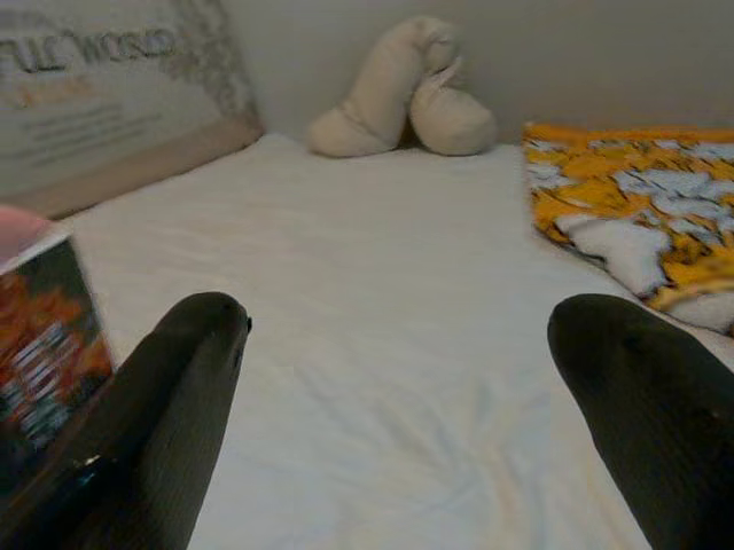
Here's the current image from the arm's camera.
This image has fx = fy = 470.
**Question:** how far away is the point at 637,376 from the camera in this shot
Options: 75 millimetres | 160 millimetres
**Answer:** 75 millimetres

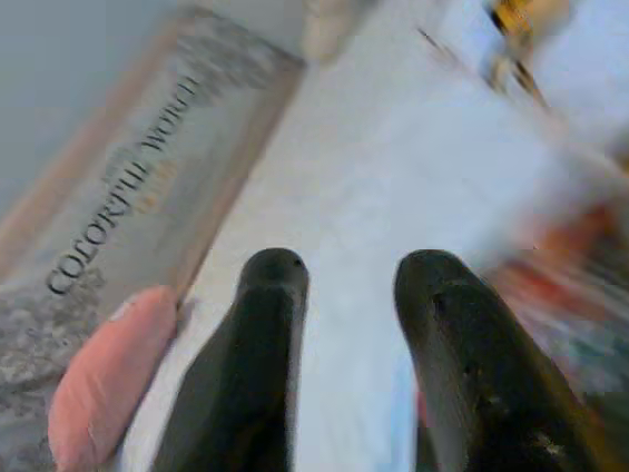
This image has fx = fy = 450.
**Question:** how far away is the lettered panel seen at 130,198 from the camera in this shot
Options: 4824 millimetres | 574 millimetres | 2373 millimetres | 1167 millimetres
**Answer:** 1167 millimetres

